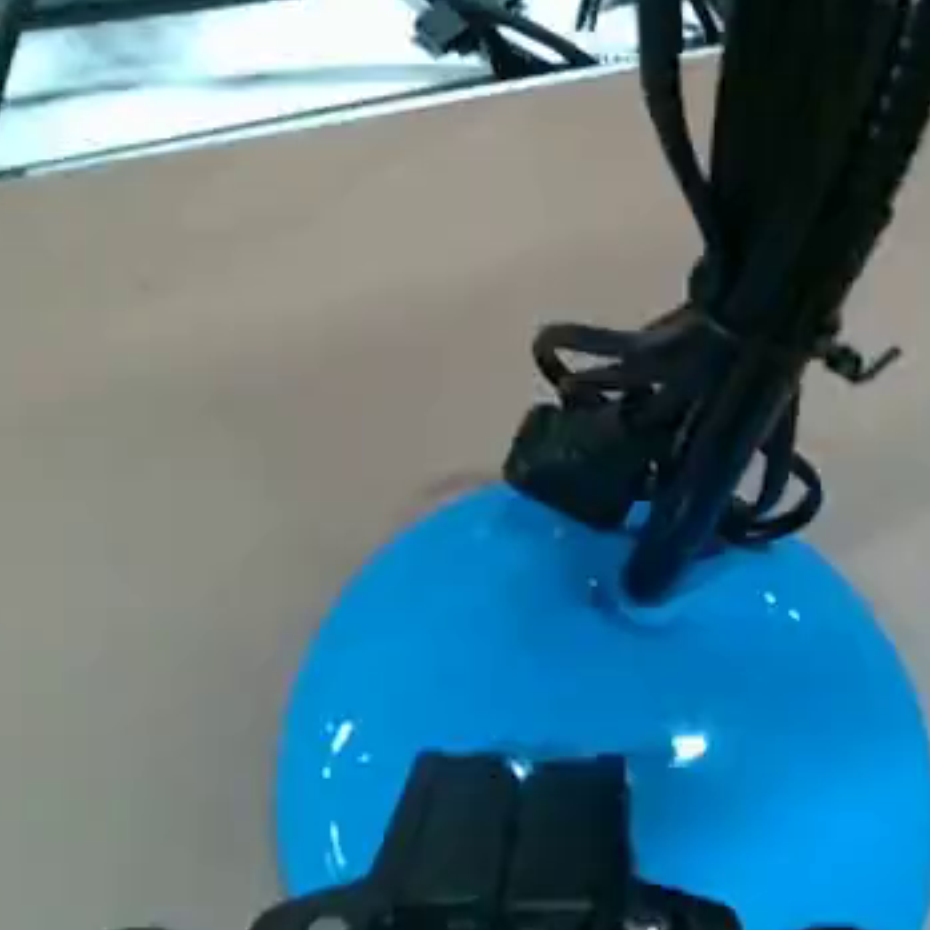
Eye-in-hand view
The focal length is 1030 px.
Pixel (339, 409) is 0 centimetres above the tabletop.
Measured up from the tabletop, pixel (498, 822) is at 9 centimetres.
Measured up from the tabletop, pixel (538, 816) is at 9 centimetres.
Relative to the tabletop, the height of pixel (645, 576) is 4 centimetres.
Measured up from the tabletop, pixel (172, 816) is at 0 centimetres.
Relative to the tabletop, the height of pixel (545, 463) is 5 centimetres.
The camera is 22 centimetres above the tabletop.
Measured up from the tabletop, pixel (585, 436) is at 6 centimetres.
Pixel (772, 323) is 11 centimetres above the tabletop.
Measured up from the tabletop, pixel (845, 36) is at 15 centimetres.
